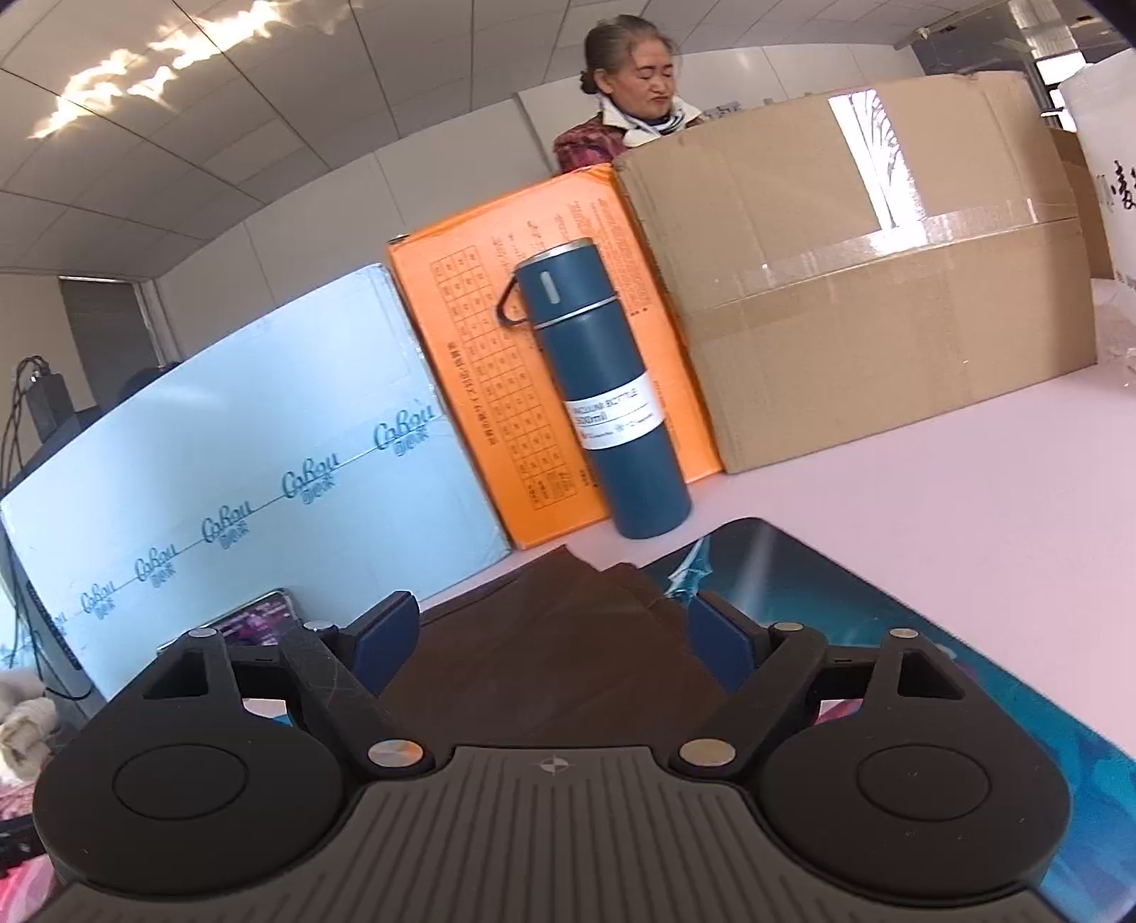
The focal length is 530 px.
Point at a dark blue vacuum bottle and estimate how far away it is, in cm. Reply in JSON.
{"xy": [574, 306], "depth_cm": 35.1}
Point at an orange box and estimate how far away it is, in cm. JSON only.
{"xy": [455, 267], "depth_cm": 40.9}
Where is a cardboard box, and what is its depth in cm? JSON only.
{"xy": [870, 260], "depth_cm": 33.7}
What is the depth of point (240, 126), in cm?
217.3
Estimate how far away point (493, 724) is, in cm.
25.5
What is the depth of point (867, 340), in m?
0.362
